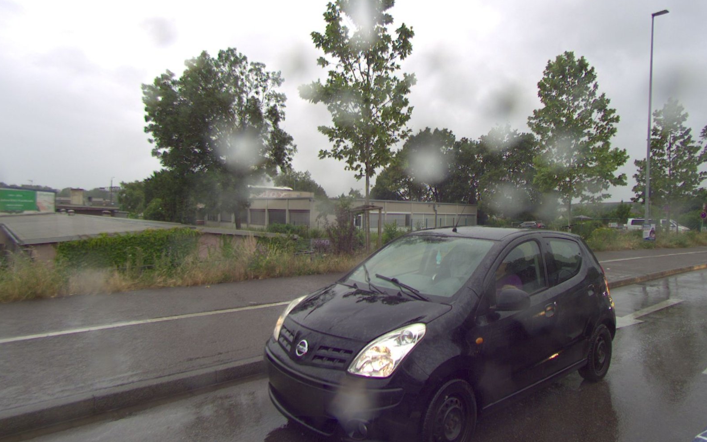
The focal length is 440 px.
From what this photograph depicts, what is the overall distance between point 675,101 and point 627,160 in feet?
37.2

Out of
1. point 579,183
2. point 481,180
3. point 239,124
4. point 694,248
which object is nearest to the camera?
point 579,183

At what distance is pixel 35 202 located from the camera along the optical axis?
1842 inches

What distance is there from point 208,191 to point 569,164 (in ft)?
76.8

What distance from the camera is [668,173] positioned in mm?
28099

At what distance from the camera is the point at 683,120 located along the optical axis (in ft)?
88.5

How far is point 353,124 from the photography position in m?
11.3

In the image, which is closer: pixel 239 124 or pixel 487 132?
pixel 239 124

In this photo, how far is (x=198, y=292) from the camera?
7319 mm

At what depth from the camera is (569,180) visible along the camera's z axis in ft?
66.8

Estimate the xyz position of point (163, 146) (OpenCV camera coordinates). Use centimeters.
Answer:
(-1528, -574, 3559)

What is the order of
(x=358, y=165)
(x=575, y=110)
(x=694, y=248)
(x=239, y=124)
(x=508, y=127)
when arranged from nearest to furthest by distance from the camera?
(x=358, y=165) → (x=575, y=110) → (x=694, y=248) → (x=239, y=124) → (x=508, y=127)

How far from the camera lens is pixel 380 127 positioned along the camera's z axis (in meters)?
12.2

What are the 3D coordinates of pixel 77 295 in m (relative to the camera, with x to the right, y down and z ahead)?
(-4.21, 1.09, 6.79)

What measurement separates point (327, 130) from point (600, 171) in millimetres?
11903

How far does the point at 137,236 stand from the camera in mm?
18152

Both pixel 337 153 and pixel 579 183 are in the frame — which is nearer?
pixel 337 153

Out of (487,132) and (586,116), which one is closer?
(586,116)

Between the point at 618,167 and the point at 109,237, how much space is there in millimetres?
21600

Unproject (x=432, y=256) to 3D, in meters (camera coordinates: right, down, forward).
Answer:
(0.81, 0.35, 4.52)

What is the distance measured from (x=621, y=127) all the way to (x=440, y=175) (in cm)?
5805

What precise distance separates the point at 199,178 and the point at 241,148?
371 centimetres

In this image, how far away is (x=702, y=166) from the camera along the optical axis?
1020 inches
